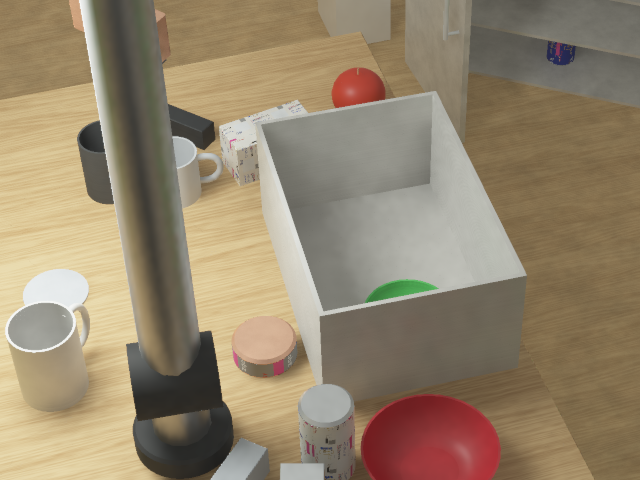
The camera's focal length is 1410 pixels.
* **viewer distance to the mug at <53, 367>:** 1.75m
* **camera depth of the can at <264, 346>:** 1.83m
* **the block at <191, 127> depth:** 2.15m
* **estimated depth of the coaster at <57, 288>:** 1.96m
* **distance between the block at <191, 127> and the coaster at <57, 288>:** 0.35m
* **range to point <180, 314>:** 1.59m
* **sensor-to-point <454, 467> distance:** 1.72m
* **depth at point <192, 466>:** 1.70m
